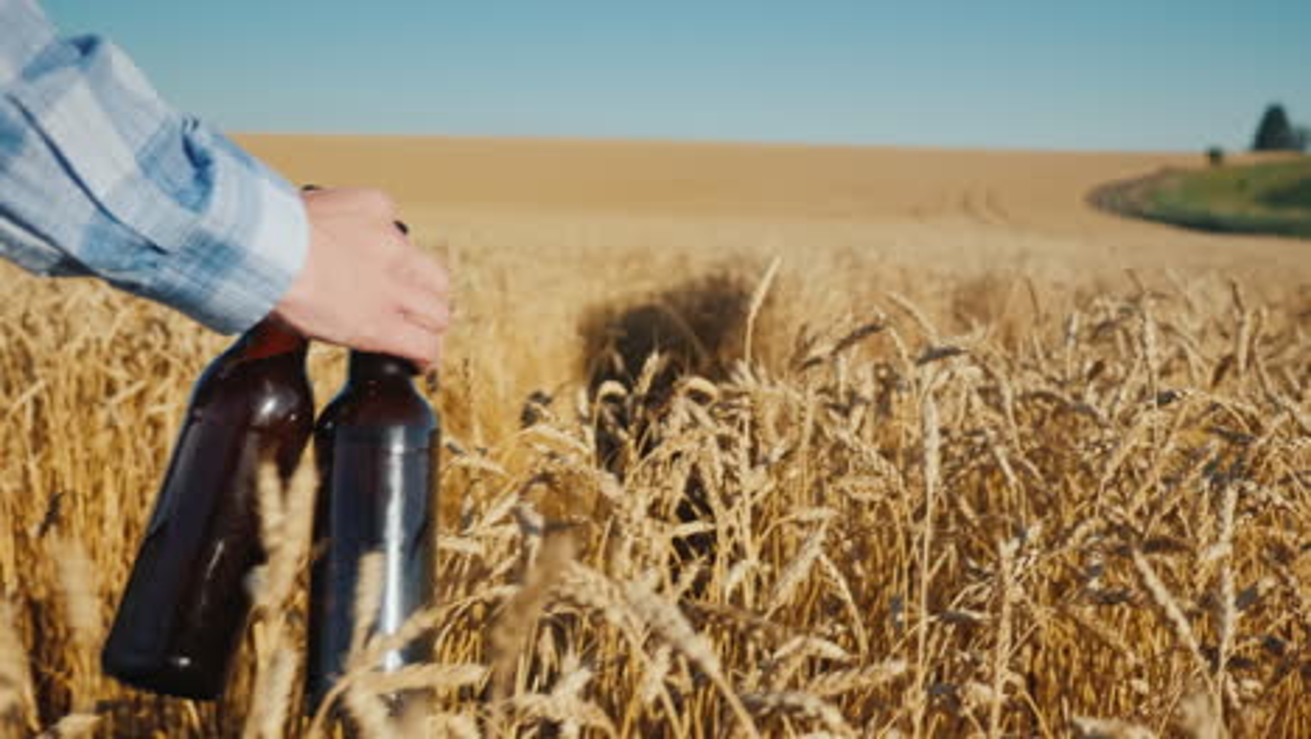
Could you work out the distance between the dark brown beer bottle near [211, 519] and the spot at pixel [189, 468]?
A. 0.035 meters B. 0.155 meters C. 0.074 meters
A

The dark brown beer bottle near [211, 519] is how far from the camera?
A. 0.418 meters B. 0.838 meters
B

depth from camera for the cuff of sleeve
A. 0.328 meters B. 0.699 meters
B

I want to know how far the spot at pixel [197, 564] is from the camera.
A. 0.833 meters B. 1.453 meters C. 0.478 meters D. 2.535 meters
A

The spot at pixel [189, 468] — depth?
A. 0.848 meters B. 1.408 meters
A

